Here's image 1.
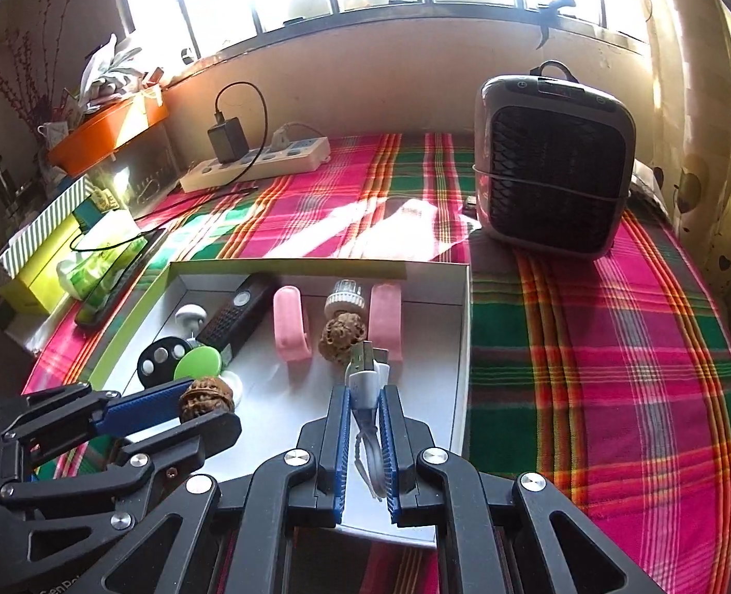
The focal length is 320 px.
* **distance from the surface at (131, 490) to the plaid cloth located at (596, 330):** 9.9 in.
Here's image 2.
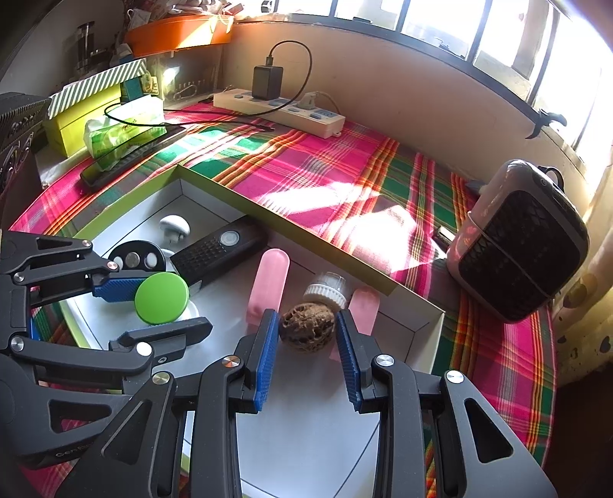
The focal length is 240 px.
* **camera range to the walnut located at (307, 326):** 4.5 in.
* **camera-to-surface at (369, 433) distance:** 4.2 in.
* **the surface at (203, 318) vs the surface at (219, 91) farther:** The surface at (219, 91).
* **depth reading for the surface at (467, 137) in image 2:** 12.5 in.
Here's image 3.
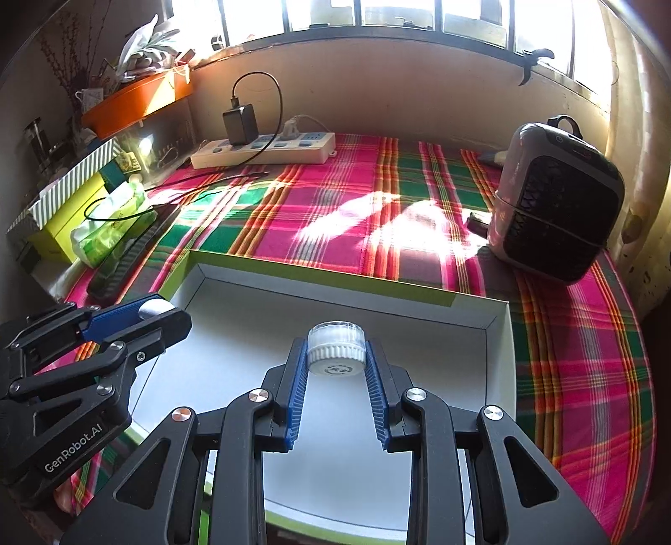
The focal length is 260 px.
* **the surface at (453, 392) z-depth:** 5.4 in.
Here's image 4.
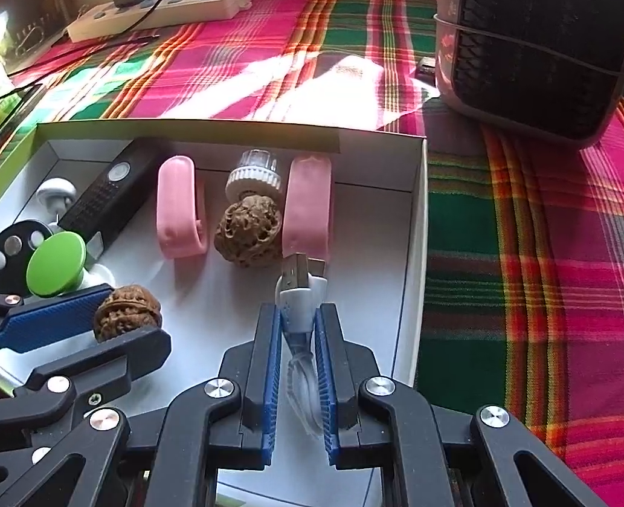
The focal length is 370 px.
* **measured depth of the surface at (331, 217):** 6.3 in.
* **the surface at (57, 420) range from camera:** 3.0 in.
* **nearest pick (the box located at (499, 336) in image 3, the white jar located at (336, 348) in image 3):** The white jar.
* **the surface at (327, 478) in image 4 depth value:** 4.4 in.
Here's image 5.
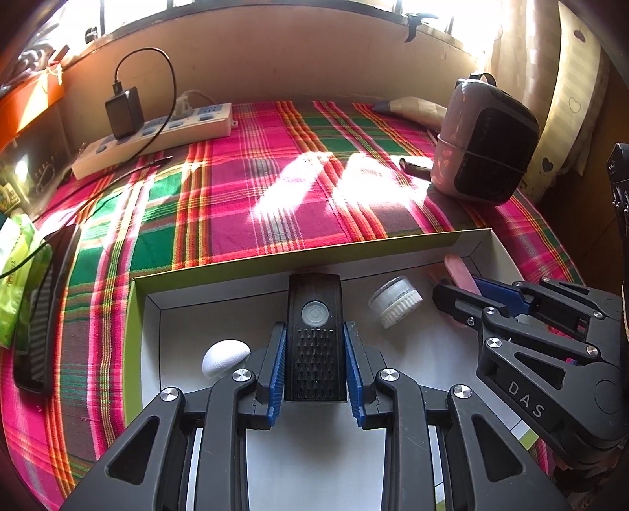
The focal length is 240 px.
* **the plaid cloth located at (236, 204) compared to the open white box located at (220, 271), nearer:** The open white box.
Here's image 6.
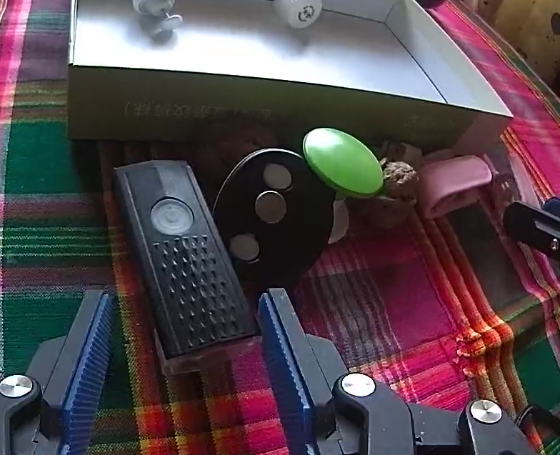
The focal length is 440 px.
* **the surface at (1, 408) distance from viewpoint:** 2.5 in.
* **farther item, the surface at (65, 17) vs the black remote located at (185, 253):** The surface at (65, 17).
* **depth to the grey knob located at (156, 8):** 8.2 in.
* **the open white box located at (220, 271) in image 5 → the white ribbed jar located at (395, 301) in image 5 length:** 3.5 in.
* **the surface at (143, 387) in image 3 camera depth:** 5.7 in.
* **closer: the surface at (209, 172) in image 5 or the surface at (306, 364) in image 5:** The surface at (306, 364) in image 5.
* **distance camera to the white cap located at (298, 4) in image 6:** 9.8 in.
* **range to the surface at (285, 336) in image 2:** 4.7 in.
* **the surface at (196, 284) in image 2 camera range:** 5.2 in.
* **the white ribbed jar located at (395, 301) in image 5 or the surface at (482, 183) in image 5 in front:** The white ribbed jar located at (395, 301) in image 5.
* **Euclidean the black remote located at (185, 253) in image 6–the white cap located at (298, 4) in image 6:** 7.7 in.
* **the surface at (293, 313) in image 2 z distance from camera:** 4.8 in.
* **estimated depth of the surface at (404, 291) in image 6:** 6.8 in.
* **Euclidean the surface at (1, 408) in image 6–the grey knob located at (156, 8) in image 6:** 8.3 in.
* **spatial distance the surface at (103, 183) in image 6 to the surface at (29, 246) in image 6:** 1.5 in.
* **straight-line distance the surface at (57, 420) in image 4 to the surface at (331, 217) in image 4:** 5.1 in.
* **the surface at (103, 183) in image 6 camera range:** 5.9 in.
